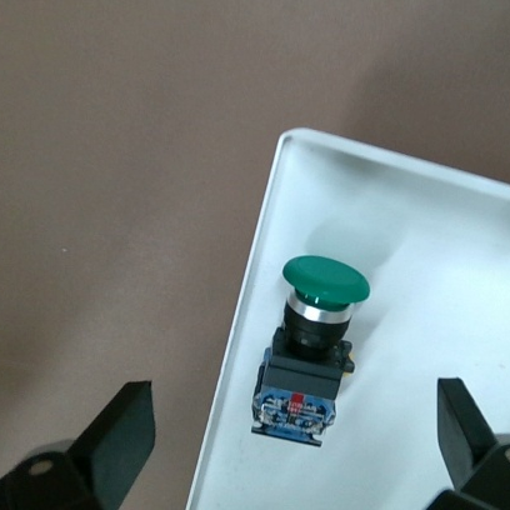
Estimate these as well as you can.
Based on this wrist cam shot, is the green-capped button left of where the TCP is now? Reply YES or NO.
NO

Give me the depth of the green-capped button.
19.9 centimeters

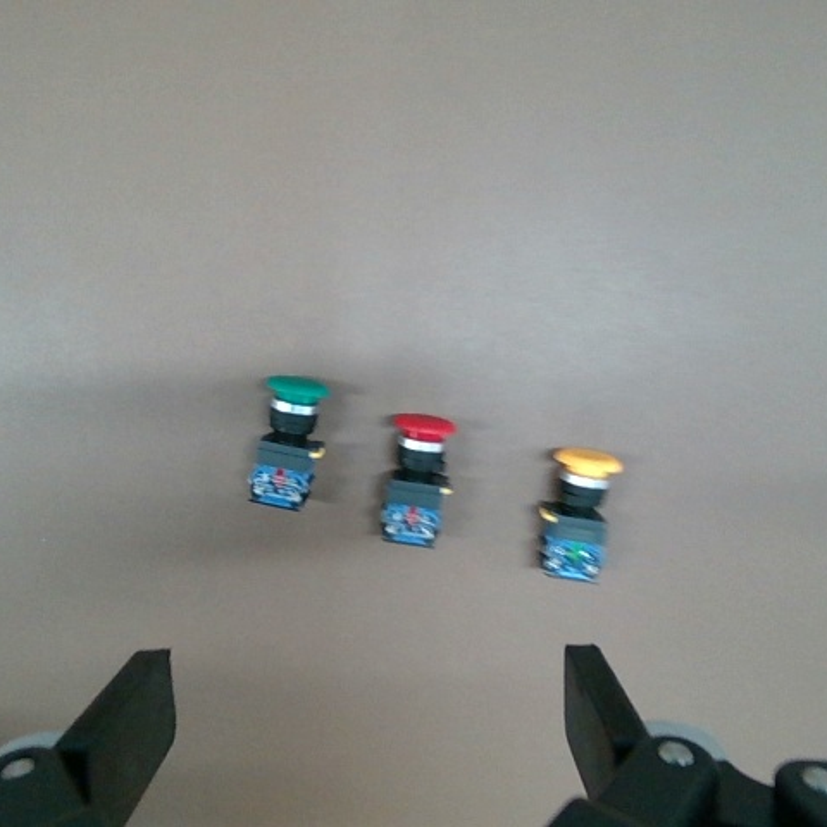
Based on this wrist cam shot, is the red-capped button at column 417, row 426 left of where the TCP is now? Reply YES or NO.
NO

Give me the depth of the red-capped button at column 417, row 426.
39.7 centimeters

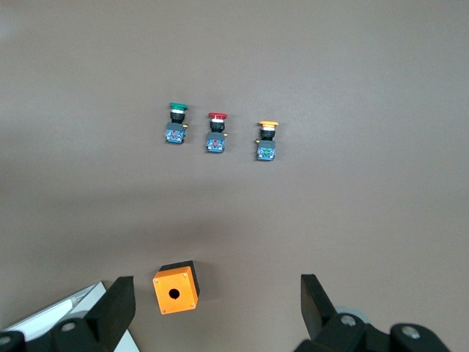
Based on this wrist cam shot, is the orange box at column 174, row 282 left of where the TCP is now? Reply YES or NO.
YES

Give me the depth of the orange box.
55.7 centimeters

